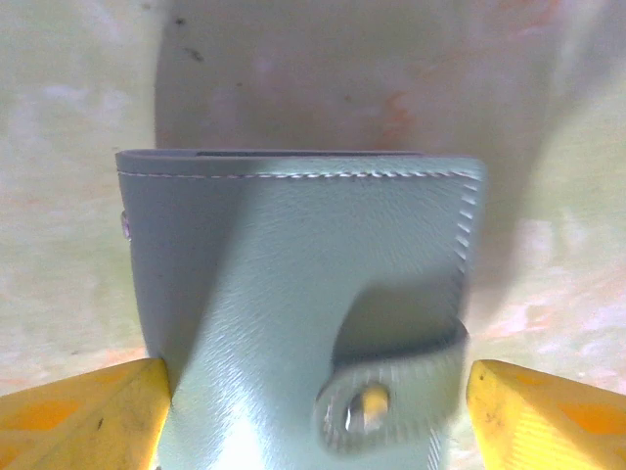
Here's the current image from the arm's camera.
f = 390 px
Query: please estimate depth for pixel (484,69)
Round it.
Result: 0.10 m.
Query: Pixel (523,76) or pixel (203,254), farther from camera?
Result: Pixel (523,76).
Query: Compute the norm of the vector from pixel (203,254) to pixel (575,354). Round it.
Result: 0.13 m.
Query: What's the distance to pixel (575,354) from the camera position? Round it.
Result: 0.13 m.
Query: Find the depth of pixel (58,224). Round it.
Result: 0.09 m.
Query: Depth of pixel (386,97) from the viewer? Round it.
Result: 0.10 m.
